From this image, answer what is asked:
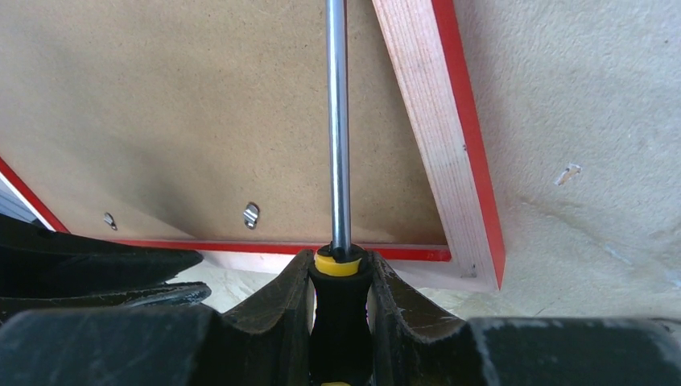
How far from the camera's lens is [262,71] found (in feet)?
0.442

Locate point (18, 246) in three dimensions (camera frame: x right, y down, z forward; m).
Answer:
(-0.149, 0.025, 0.162)

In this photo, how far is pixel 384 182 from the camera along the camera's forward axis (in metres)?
0.143

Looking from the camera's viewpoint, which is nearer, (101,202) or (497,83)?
(497,83)

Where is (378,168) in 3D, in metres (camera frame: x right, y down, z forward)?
(0.015, -0.010, 0.141)

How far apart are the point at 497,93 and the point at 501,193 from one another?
0.038 meters

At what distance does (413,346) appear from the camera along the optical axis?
5.9 centimetres

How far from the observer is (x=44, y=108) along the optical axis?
0.232 metres

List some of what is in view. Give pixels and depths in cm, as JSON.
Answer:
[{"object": "shaft", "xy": [337, 120], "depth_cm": 11.3}, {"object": "board", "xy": [200, 120], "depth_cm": 16.6}]

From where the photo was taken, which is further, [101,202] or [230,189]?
[101,202]

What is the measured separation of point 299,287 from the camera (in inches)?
3.81

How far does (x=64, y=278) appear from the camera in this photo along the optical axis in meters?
0.181

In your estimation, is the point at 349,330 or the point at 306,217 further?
the point at 306,217

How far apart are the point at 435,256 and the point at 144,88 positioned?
157 millimetres

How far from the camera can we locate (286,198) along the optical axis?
6.70 inches

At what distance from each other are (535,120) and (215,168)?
5.79 inches

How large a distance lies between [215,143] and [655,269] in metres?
0.186

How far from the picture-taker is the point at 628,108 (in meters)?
0.096
